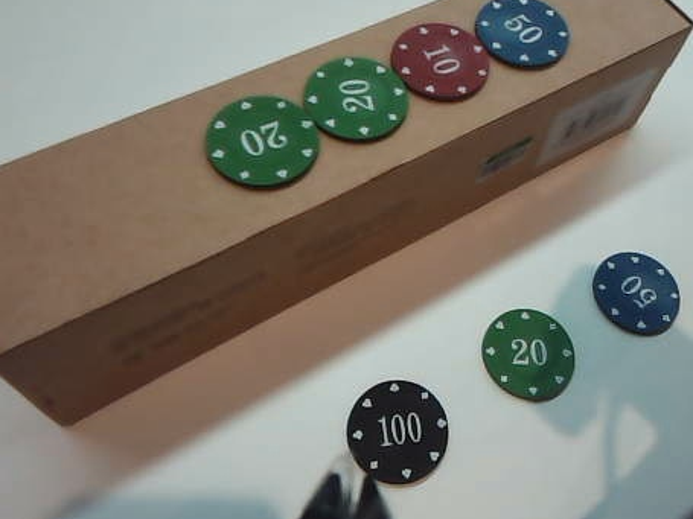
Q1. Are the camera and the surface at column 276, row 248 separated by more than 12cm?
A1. Yep.

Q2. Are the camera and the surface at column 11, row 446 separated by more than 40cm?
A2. Nope.

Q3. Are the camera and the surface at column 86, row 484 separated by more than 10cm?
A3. Yep.

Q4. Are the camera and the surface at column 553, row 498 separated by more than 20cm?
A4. Yep.

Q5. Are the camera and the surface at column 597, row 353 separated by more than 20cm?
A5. Yep.

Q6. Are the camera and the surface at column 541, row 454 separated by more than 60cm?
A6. Nope.

